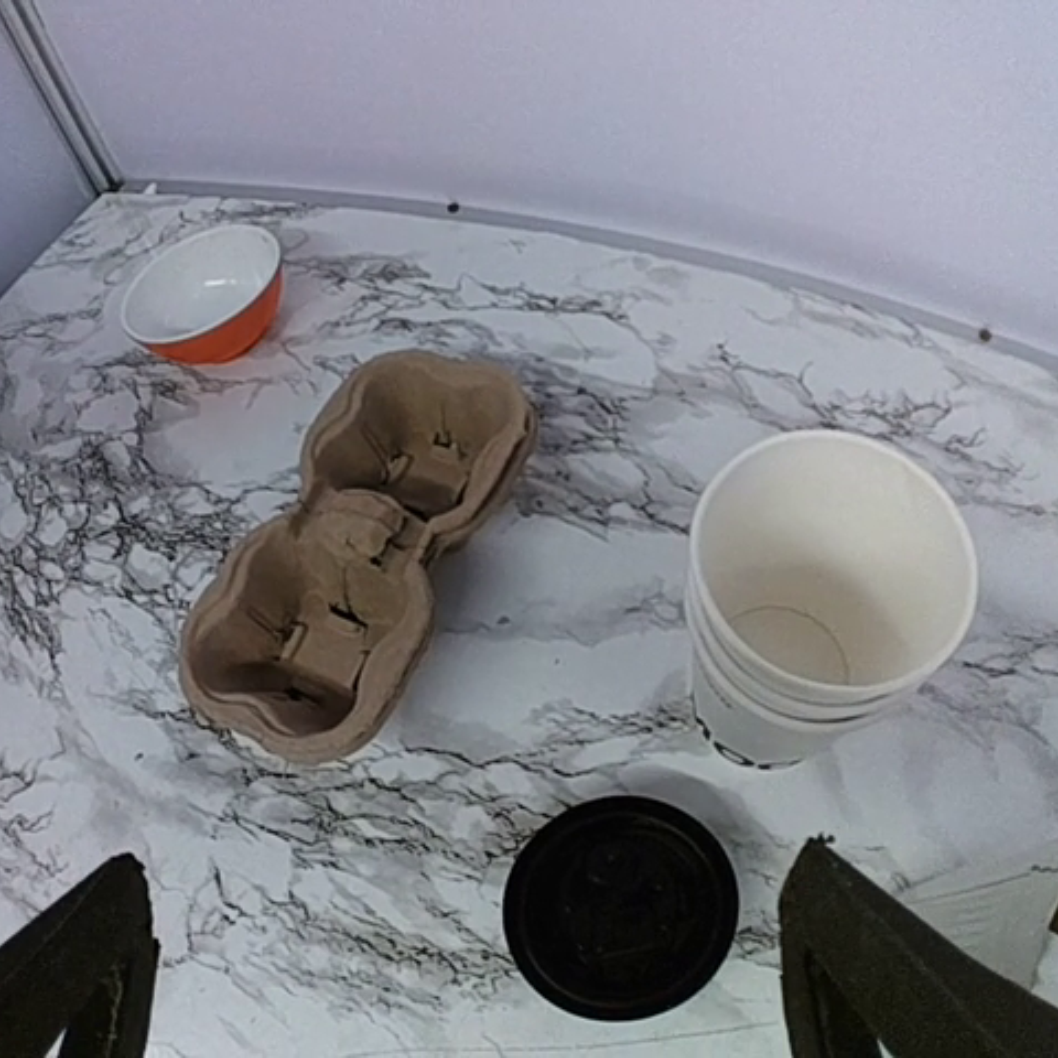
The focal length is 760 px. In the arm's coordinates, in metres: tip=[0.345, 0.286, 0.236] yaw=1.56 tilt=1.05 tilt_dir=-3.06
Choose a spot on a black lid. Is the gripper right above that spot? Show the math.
Black lid: at (622, 891)
Going straight down, the gripper lands at: (552, 945)
Gap right in the picture: about 0.029 m
Gap up in the picture: about 0.020 m
Picture right, in the arm's axes = (cos(yaw), sin(yaw)) = (cos(1.56), sin(1.56)) = (0.011, 1.000)
Picture up, in the arm's axes = (-sin(yaw), cos(yaw)) = (-1.000, 0.011)
Move = gap right * picture right + gap up * picture up = 0.029 * (0.011, 1.000) + 0.020 * (-1.000, 0.011) = (-0.020, 0.029) m
Target = tip + move = (0.345, 0.286) + (-0.020, 0.029) = (0.325, 0.315) m
Distance to move = sqrt((-0.020)^2 + 0.029^2) = 0.035 m
Lined up (within 0.02 m)? 0.035 >= 0.02, so no
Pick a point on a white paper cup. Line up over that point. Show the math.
White paper cup: at (834, 563)
Going straight down, the gripper lands at: (552, 945)
Gap right in the picture: about 0.118 m
Gap up in the picture: about 0.120 m
Picture right, in the arm's axes = (cos(yaw), sin(yaw)) = (cos(1.56), sin(1.56)) = (0.011, 1.000)
Picture up, in the arm's axes = (-sin(yaw), cos(yaw)) = (-1.000, 0.011)
Move = gap right * picture right + gap up * picture up = 0.118 * (0.011, 1.000) + 0.120 * (-1.000, 0.011) = (-0.119, 0.119) m
Target = tip + move = (0.345, 0.286) + (-0.119, 0.119) = (0.226, 0.405) m
Distance to move = sqrt((-0.119)^2 + 0.119^2) = 0.168 m
Lined up before moving (within 0.02 m)? 0.168 >= 0.02, so no
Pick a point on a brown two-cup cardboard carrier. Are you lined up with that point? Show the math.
Brown two-cup cardboard carrier: at (305, 640)
Going straight down, the gripper lands at: (552, 945)
Gap right in the picture: about -0.111 m
Gap up in the picture: about 0.145 m
Picture right, in the arm's axes = (cos(yaw), sin(yaw)) = (cos(1.56), sin(1.56)) = (0.011, 1.000)
Picture up, in the arm's axes = (-sin(yaw), cos(yaw)) = (-1.000, 0.011)
Move = gap right * picture right + gap up * picture up = -0.111 * (0.011, 1.000) + 0.145 * (-1.000, 0.011) = (-0.146, -0.109) m
Target = tip + move = (0.345, 0.286) + (-0.146, -0.109) = (0.199, 0.177) m
Distance to move = sqrt((-0.146)^2 + (-0.109)^2) = 0.182 m
Lined up (within 0.02 m)? 0.182 >= 0.02, so no
